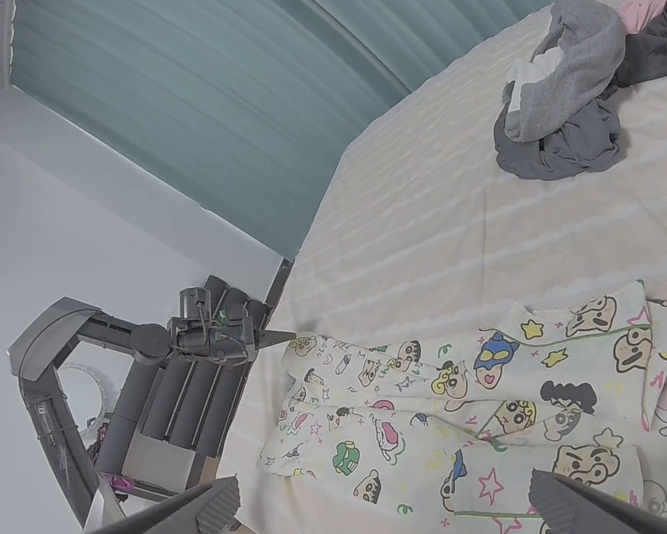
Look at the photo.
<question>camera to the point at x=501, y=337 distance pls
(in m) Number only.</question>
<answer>0.26</answer>
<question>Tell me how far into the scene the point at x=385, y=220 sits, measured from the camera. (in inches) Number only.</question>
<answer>27</answer>
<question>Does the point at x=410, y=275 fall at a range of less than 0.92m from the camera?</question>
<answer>Yes</answer>
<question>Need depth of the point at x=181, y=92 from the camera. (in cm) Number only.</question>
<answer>168</answer>
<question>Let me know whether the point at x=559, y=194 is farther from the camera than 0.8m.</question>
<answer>No</answer>
